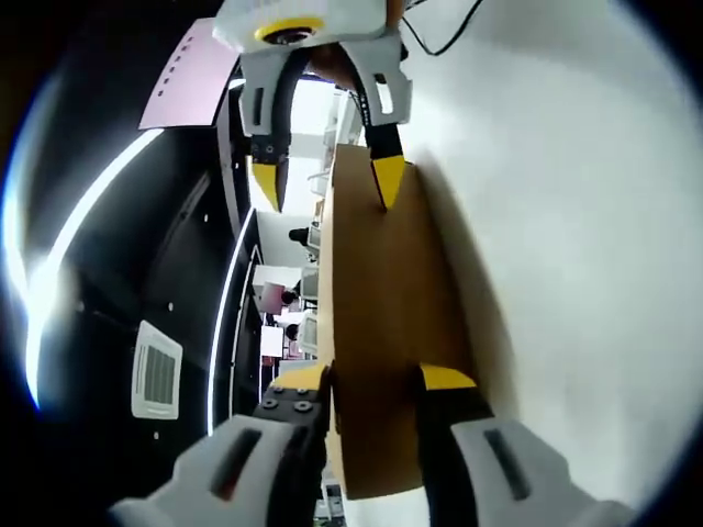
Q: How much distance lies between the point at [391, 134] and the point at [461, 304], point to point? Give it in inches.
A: 5.1 inches.
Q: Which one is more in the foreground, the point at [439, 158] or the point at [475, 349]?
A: The point at [475, 349].
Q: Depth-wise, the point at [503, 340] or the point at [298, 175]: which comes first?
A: The point at [503, 340].
